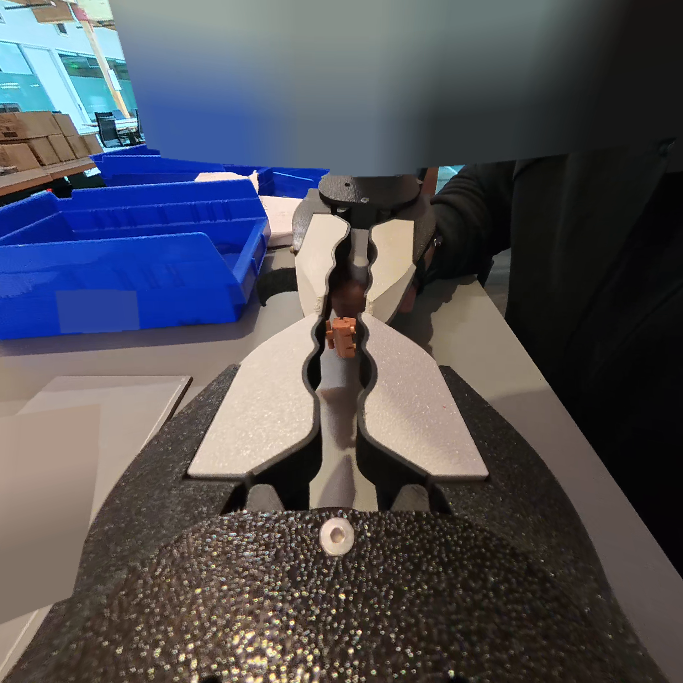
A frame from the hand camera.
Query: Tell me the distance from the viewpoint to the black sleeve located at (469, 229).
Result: 330 millimetres
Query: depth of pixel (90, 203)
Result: 400 millimetres
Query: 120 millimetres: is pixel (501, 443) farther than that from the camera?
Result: no
